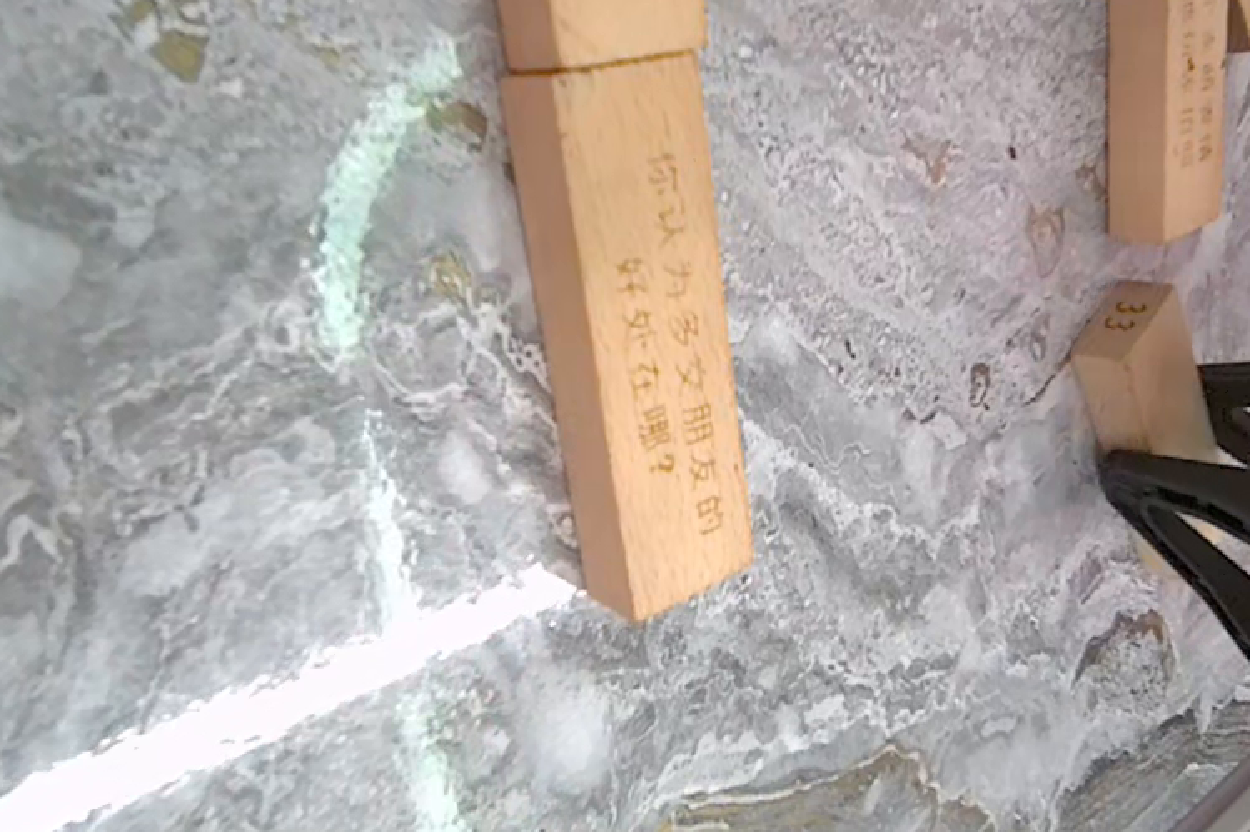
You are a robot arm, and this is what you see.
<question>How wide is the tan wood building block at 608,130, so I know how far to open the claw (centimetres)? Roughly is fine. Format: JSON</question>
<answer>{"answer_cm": 3}</answer>
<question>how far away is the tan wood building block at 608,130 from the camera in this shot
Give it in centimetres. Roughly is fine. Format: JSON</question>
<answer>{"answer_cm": 15}</answer>
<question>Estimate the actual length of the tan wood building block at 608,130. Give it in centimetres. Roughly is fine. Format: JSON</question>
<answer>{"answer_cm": 7}</answer>
